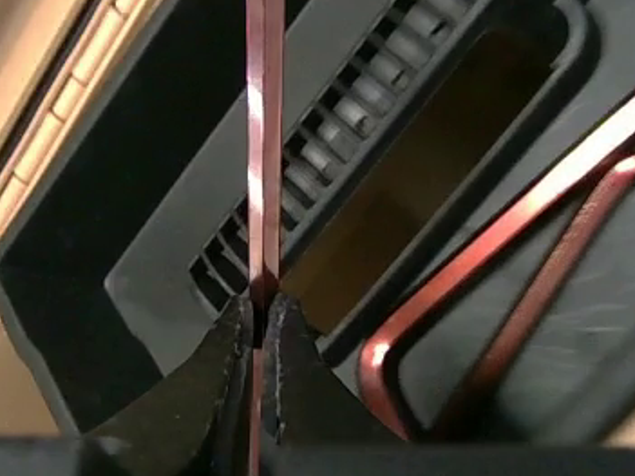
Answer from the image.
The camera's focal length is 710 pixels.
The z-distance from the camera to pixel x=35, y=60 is 27 cm.
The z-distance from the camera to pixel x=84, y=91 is 27 cm.
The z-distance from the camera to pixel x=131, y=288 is 30 cm.
